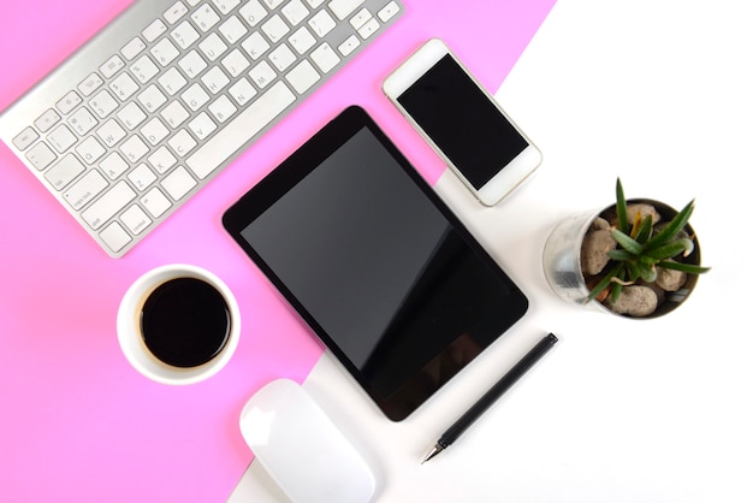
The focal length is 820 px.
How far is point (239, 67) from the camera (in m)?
0.598
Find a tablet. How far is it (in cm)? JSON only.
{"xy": [374, 262], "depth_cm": 60.7}
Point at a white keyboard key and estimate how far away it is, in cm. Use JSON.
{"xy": [241, 130], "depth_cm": 60.2}
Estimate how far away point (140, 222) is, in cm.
60.1
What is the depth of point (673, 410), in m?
0.625
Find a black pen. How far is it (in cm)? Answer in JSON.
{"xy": [492, 395], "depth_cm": 61.2}
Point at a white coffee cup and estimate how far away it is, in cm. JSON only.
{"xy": [137, 338], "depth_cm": 55.5}
